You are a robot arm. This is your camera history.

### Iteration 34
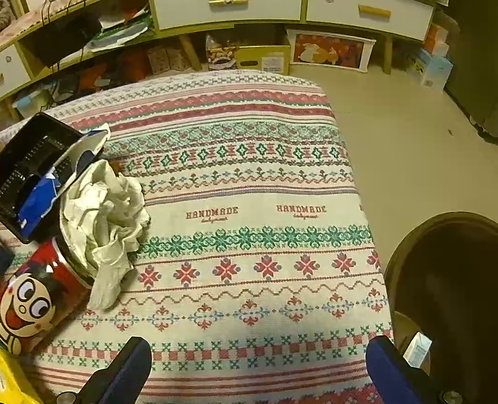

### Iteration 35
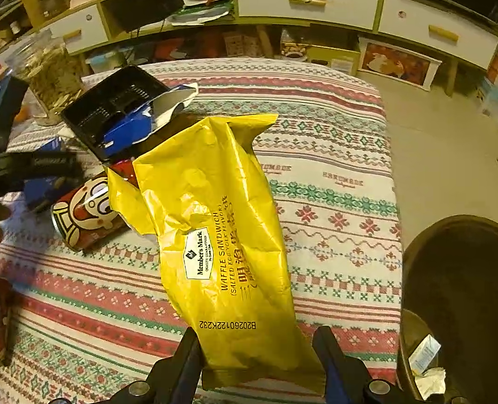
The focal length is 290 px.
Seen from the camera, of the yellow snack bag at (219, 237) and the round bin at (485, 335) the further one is the round bin.
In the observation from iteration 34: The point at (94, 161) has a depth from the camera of 190 mm.
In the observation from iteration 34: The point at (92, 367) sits 148 mm from the camera.
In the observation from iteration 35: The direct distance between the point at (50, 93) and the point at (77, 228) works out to 285 mm.
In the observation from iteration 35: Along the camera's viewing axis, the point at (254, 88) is 348 mm out.
